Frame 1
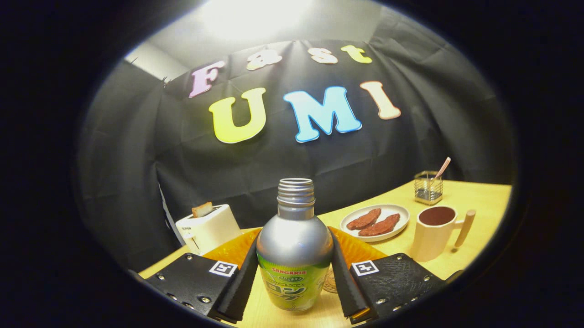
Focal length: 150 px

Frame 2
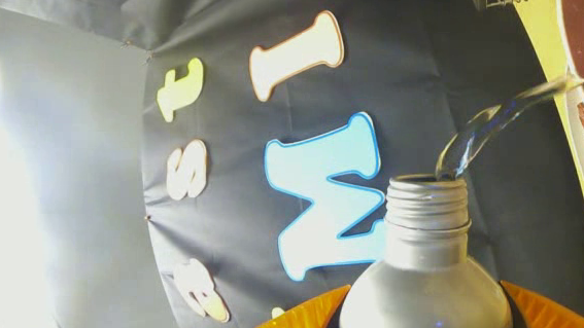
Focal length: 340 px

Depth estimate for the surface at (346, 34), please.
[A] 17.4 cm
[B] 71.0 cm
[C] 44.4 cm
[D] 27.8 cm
B
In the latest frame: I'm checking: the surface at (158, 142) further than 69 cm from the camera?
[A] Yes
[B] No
A
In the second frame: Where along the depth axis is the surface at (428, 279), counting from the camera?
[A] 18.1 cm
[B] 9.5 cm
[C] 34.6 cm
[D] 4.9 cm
B
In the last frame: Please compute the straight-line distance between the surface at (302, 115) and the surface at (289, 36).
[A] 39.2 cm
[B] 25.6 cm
B
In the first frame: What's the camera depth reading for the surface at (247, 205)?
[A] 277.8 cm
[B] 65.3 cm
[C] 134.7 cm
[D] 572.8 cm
B
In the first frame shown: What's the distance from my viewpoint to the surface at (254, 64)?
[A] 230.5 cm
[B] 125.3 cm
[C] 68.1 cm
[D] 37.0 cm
C
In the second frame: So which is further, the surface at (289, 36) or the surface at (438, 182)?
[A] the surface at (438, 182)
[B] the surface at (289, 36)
B
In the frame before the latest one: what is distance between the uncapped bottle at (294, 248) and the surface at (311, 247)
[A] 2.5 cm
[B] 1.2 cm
B
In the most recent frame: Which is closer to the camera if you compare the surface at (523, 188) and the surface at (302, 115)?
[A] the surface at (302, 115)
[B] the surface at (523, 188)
B
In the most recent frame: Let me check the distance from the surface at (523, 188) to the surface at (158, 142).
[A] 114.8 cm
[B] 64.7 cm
A
